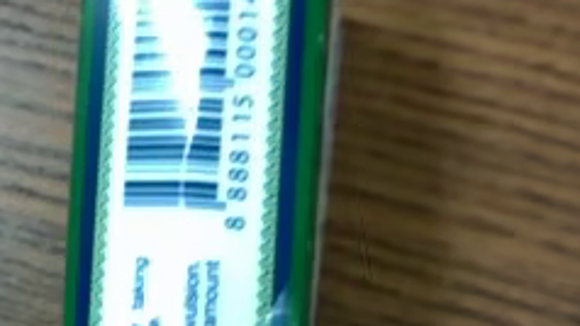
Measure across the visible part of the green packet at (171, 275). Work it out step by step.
True size ≈ 2.4 cm
Edge pixels: (68, 269), (316, 285)
Size in pixels = sqrt((316 - 68)^2 + (285 - 269)^2) = 249 px
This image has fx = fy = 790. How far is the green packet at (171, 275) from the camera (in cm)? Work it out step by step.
Distance from the camera = focal length * true size / size in pixels = 790 * 2.4 / 249 = 7.6 cm
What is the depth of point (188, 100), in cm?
7.4
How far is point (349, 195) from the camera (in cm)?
10.6
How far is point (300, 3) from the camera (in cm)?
7.4
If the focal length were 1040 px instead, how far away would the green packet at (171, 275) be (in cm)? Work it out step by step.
Distance from the camera = focal length * true size / size in pixels = 1040 * 2.4 / 249 = 10.0 cm
